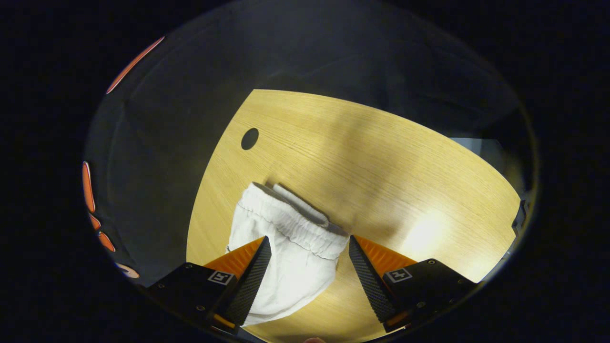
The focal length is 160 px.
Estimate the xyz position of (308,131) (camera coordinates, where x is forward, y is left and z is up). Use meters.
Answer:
(0.250, -0.004, 0.085)

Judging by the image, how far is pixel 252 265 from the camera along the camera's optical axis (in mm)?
86

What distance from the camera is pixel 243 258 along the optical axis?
9.4 cm

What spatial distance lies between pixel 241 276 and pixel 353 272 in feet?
0.501

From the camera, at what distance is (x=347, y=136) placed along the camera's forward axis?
21.5 cm

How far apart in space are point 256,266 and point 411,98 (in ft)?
2.757

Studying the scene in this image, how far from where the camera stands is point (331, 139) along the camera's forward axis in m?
0.227

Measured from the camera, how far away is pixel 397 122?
0.598ft

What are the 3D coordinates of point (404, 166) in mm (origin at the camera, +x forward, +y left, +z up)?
(168, -128, 12)

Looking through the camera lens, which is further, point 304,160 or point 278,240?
point 304,160

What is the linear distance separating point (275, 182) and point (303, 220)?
4.11 inches

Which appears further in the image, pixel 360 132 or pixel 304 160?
pixel 304 160

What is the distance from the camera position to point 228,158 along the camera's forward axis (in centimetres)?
34.5

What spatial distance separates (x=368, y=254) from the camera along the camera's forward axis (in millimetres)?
98

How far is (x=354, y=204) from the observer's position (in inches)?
7.49

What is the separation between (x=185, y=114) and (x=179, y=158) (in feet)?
0.433

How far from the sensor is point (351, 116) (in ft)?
0.716

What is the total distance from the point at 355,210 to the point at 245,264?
0.150m

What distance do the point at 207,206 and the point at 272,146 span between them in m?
0.281

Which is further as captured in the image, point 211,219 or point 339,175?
point 211,219

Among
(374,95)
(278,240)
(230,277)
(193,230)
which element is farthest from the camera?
(374,95)

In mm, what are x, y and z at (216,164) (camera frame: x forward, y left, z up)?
(370, 247, 33)

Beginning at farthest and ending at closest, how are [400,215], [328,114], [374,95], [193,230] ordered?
[374,95] > [193,230] > [328,114] > [400,215]
